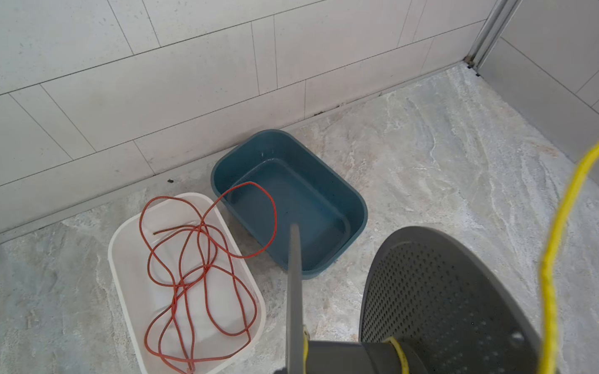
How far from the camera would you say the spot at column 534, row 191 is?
approx. 53.5 centimeters
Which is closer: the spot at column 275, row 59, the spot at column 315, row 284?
the spot at column 315, row 284
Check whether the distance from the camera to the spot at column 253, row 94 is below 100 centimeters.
yep
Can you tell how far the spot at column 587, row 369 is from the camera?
approx. 37.9 centimeters
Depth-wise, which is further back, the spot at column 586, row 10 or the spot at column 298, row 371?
the spot at column 586, row 10
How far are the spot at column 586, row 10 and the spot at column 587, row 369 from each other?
approx. 57.3 centimeters
